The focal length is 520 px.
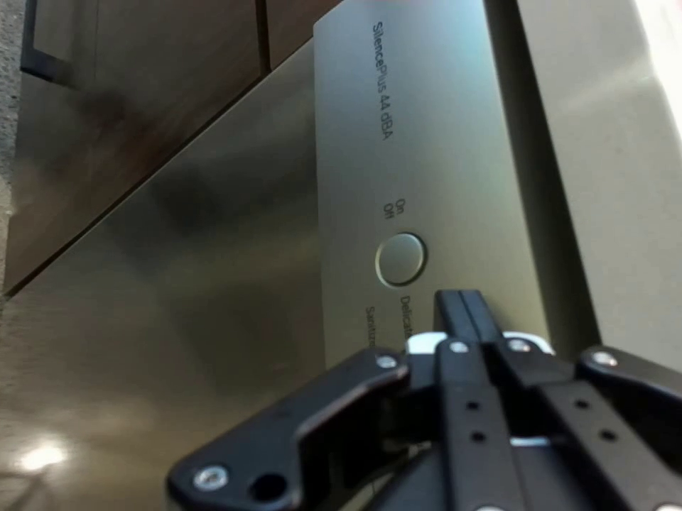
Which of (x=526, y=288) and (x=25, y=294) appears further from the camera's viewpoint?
(x=25, y=294)

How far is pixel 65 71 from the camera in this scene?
25.11 inches

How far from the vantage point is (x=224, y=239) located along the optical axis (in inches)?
13.00

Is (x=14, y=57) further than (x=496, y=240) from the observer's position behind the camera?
Yes

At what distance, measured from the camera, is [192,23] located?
41.0cm

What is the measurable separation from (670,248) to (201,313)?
27.2 centimetres

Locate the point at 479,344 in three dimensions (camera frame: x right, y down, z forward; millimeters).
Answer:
(35, 22, 129)

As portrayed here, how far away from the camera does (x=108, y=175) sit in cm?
49.1

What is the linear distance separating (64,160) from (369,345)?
0.526 meters

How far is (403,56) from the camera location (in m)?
0.223

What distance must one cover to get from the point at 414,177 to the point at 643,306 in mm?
92

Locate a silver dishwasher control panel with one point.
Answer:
(434, 155)

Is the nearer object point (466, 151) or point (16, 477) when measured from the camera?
point (466, 151)

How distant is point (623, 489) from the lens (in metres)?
0.072

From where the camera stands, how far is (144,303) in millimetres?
406

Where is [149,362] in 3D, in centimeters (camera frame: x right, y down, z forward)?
(-14.1, 7.9, 39.3)

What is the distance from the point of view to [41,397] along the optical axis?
0.562 meters

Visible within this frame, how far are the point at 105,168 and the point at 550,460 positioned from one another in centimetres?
49.7

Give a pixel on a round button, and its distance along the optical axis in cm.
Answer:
(401, 259), 19.7 cm
